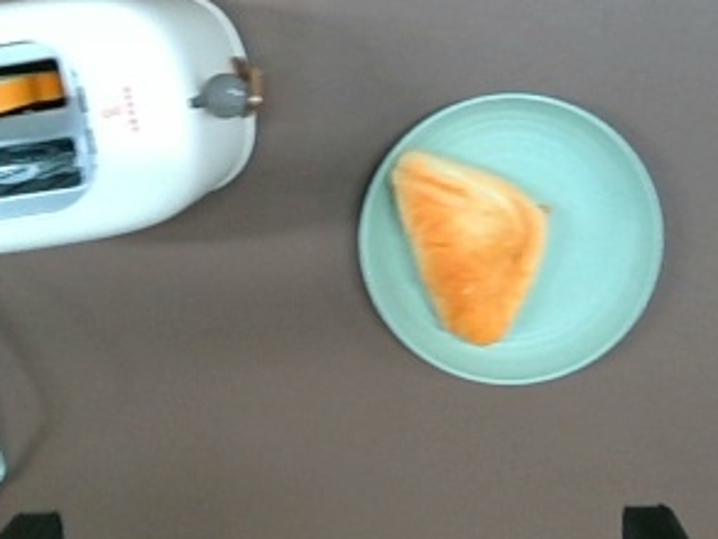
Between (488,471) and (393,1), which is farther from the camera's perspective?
(488,471)

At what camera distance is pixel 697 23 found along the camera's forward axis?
0.600 meters

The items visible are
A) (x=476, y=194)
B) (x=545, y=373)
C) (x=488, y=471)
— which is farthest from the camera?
(x=488, y=471)

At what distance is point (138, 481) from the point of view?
727 mm

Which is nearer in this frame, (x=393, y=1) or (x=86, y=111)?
(x=86, y=111)

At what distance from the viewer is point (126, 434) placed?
0.718m

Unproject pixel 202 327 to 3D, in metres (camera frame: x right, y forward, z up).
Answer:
(-0.111, 0.690, -0.040)

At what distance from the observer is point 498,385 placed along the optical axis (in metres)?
0.682

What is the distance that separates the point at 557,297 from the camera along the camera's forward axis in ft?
2.136

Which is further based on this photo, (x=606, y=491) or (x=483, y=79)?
(x=606, y=491)

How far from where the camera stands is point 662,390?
67.1cm

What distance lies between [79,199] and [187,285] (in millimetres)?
189

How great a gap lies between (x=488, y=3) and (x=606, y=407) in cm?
29.7

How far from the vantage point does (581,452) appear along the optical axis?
2.259 ft

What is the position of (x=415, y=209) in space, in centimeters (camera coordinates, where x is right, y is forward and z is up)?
(3.7, 60.9, 3.9)

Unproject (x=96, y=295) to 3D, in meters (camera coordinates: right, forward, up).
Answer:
(-0.186, 0.691, -0.017)

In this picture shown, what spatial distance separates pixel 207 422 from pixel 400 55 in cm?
30.2

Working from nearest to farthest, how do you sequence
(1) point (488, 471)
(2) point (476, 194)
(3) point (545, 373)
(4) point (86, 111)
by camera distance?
(4) point (86, 111), (2) point (476, 194), (3) point (545, 373), (1) point (488, 471)

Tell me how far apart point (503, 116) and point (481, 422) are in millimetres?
223

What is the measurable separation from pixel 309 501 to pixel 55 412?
7.80 inches

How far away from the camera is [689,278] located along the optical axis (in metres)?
0.647

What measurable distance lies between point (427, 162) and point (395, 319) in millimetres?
115

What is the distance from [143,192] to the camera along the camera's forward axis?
49.9 centimetres
